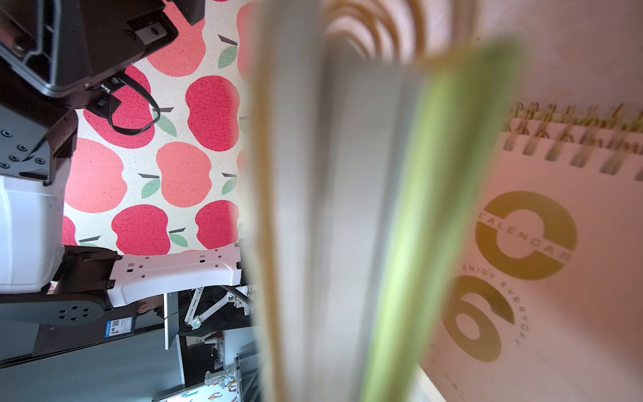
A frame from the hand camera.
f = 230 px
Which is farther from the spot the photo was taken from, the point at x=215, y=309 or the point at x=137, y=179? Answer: The point at x=215, y=309.
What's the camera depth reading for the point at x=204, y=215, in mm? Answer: Around 729 millimeters.
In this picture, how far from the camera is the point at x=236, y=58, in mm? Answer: Around 596 millimeters.
